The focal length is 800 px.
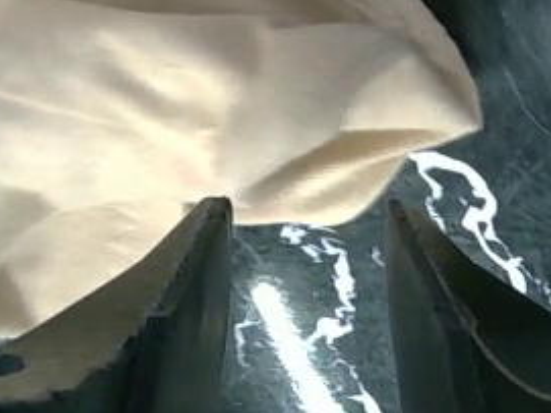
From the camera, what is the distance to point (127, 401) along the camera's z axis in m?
0.07

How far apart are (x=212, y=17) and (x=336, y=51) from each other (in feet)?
0.10

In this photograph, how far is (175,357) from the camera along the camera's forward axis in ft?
0.31

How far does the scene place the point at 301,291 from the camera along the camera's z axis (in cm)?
26.7

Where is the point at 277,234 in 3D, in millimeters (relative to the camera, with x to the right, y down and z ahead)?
(1, 8, 255)

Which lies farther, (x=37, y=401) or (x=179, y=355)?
(x=179, y=355)

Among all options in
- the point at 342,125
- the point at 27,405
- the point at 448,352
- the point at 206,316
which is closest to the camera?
the point at 27,405

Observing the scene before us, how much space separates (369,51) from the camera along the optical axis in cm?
18.2

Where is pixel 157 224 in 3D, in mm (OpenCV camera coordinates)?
(-34, 5, 234)

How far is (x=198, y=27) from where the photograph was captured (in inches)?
7.34

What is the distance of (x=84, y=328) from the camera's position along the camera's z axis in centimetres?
9.1

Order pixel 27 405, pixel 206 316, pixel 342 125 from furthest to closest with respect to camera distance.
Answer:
1. pixel 342 125
2. pixel 206 316
3. pixel 27 405

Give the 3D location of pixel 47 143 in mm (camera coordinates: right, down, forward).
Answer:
(-56, -16, 199)

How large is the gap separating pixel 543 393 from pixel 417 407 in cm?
5.1

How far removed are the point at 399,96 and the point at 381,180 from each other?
3.0 cm

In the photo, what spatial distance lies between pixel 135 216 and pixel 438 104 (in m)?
0.10

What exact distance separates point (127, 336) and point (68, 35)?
0.399 feet

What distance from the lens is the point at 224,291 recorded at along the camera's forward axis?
14.3 centimetres

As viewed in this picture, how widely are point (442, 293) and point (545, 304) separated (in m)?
0.15

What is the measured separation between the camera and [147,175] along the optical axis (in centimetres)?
20.4

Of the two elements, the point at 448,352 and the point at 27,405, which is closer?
the point at 27,405

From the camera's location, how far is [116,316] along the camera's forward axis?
94 millimetres
